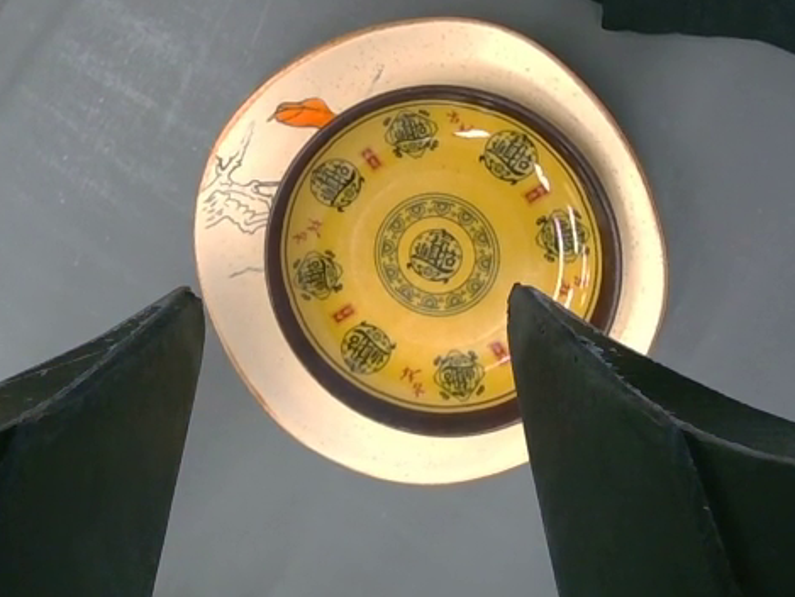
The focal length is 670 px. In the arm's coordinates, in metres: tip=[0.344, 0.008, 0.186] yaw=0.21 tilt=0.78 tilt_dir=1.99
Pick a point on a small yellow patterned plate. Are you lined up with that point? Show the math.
Small yellow patterned plate: at (436, 255)
Spot straight below the gripper: (424, 223)
Gap right in the picture ≈ 0.006 m
Gap up in the picture ≈ -0.015 m
Picture right, in the arm's axes = (cos(yaw), sin(yaw)) = (cos(0.21), sin(0.21)) = (0.978, 0.208)
Picture up, in the arm's axes = (-sin(yaw), cos(yaw)) = (-0.208, 0.978)
Move = gap right × picture right + gap up × picture up = 0.006 × (0.978, 0.208) + (-0.015) × (-0.208, 0.978) = (0.009, -0.013) m
New position = tip + move = (0.344, 0.008) + (0.009, -0.013) = (0.353, -0.005) m
Distance to move = √(0.009² + (-0.013)²) = 0.016 m
Lined up (within 0.02 m)? 0.016 < 0.02, so yes
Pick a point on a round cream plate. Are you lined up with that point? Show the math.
Round cream plate: at (255, 224)
Spot straight below the gripper: (424, 223)
Gap right in the picture ≈ -0.078 m
Gap up in the picture ≈ -0.004 m
Picture right, in the arm's axes = (cos(yaw), sin(yaw)) = (cos(0.21), sin(0.21)) = (0.978, 0.208)
Picture up, in the arm's axes = (-sin(yaw), cos(yaw)) = (-0.208, 0.978)
Move = gap right × picture right + gap up × picture up = -0.078 × (0.978, 0.208) + (-0.004) × (-0.208, 0.978) = (-0.075, -0.020) m
New position = tip + move = (0.344, 0.008) + (-0.075, -0.020) = (0.269, -0.012) m
Distance to move = √((-0.075)² + (-0.020)²) = 0.078 m
Lined up (within 0.02 m)? 0.078 ≥ 0.02, so no
